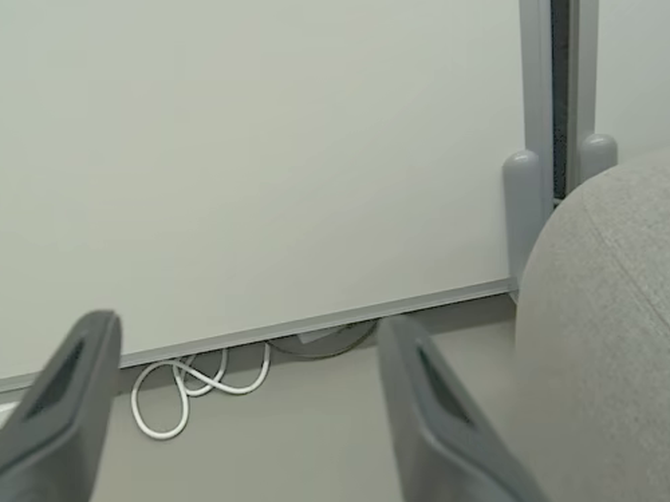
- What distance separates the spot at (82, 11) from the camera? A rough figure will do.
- 63 cm
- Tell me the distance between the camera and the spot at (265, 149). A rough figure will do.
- 71 cm
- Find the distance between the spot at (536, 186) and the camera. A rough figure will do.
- 77 cm
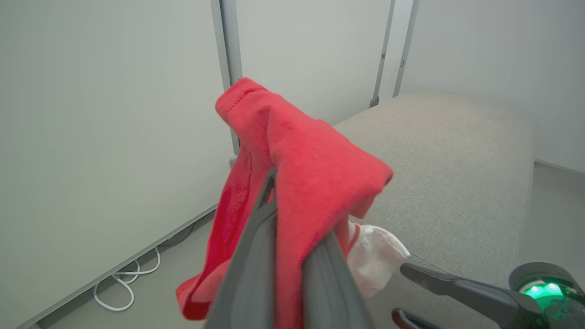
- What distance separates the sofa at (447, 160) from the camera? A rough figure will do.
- 54 cm
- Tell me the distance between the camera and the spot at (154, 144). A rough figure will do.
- 59 cm
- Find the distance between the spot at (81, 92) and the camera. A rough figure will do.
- 44 cm
